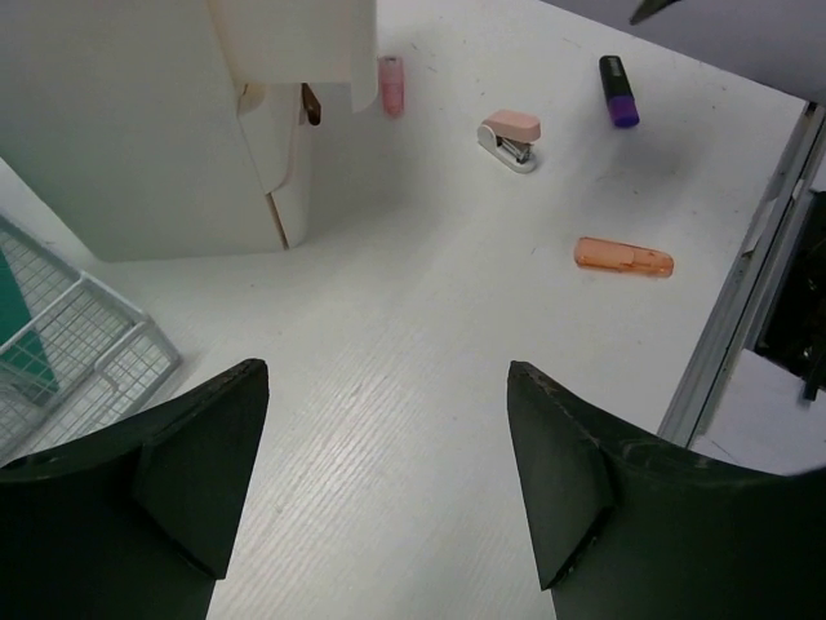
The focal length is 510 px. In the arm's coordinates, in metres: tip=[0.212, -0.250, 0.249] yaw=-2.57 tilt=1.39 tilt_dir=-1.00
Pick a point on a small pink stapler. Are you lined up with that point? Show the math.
Small pink stapler: pixel (510, 138)
Where the gripper would land if lowered vertically: (390, 503)
Gap right in the picture ≈ 0.109 m
Gap up in the picture ≈ 0.329 m
Picture right, in the arm's axes = (cos(yaw), sin(yaw)) = (cos(-2.57), sin(-2.57)) = (-0.841, -0.541)
Picture up, in the arm's axes = (-sin(yaw), cos(yaw)) = (0.541, -0.841)
Move = gap right × picture right + gap up × picture up = 0.109 × (-0.841, -0.541) + 0.329 × (0.541, -0.841) = (0.086, -0.336) m
Goal = tip + move = (0.212, -0.250) + (0.086, -0.336) = (0.298, -0.586) m
Length of the move = √(0.086² + (-0.336)²) = 0.347 m
Lined up (within 0.02 m)? 0.347 ≥ 0.02, so no
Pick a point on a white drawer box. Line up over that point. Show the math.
White drawer box: pixel (154, 131)
Where the gripper would land if lowered vertically: (390, 503)
Gap right in the picture ≈ -0.159 m
Gap up in the picture ≈ 0.207 m
Picture right, in the arm's axes = (cos(yaw), sin(yaw)) = (cos(-2.57), sin(-2.57)) = (-0.841, -0.541)
Picture up, in the arm's axes = (-sin(yaw), cos(yaw)) = (0.541, -0.841)
Move = gap right × picture right + gap up × picture up = -0.159 × (-0.841, -0.541) + 0.207 × (0.541, -0.841) = (0.246, -0.088) m
Goal = tip + move = (0.212, -0.250) + (0.246, -0.088) = (0.458, -0.338) m
Length of the move = √(0.246² + (-0.088)²) = 0.261 m
Already lined up (within 0.02 m)? 0.261 ≥ 0.02, so no
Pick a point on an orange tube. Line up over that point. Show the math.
Orange tube: pixel (624, 255)
Where the gripper would land if lowered vertically: (390, 503)
Gap right in the picture ≈ 0.200 m
Gap up in the picture ≈ 0.204 m
Picture right, in the arm's axes = (cos(yaw), sin(yaw)) = (cos(-2.57), sin(-2.57)) = (-0.841, -0.541)
Picture up, in the arm's axes = (-sin(yaw), cos(yaw)) = (0.541, -0.841)
Move = gap right × picture right + gap up × picture up = 0.200 × (-0.841, -0.541) + 0.204 × (0.541, -0.841) = (-0.058, -0.280) m
Goal = tip + move = (0.212, -0.250) + (-0.058, -0.280) = (0.154, -0.530) m
Length of the move = √((-0.058)² + (-0.280)²) = 0.286 m
Already lined up (within 0.02 m)? 0.286 ≥ 0.02, so no
